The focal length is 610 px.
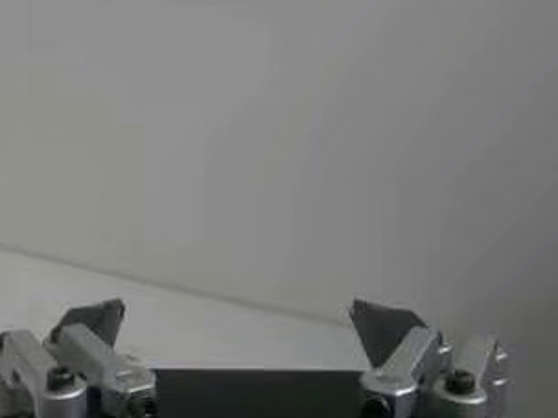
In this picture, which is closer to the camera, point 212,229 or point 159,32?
point 159,32

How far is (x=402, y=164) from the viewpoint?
58.2cm

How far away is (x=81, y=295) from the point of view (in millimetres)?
545

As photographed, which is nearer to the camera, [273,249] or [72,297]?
[72,297]

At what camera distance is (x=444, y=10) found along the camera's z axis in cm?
54.7

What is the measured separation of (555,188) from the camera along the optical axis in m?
0.591

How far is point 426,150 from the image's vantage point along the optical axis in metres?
0.579

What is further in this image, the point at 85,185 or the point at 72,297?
the point at 85,185

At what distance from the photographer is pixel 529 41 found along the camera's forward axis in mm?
555

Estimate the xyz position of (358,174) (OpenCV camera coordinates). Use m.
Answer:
(0.072, -0.033, 0.584)

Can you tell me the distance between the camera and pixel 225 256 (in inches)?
23.74

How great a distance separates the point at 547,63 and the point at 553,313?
0.239 m

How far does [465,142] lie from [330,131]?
0.122 metres

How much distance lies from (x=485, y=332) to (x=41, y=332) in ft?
1.367

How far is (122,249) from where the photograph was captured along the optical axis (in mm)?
601

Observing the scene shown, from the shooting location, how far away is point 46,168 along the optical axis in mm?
584

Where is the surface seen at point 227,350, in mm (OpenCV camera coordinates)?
(-44, 117, 513)

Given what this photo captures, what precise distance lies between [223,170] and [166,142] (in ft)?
0.200

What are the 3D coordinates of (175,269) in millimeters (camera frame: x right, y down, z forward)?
(-104, 60, 606)

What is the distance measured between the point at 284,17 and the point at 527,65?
0.219 m

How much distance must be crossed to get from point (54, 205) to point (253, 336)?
0.235 metres
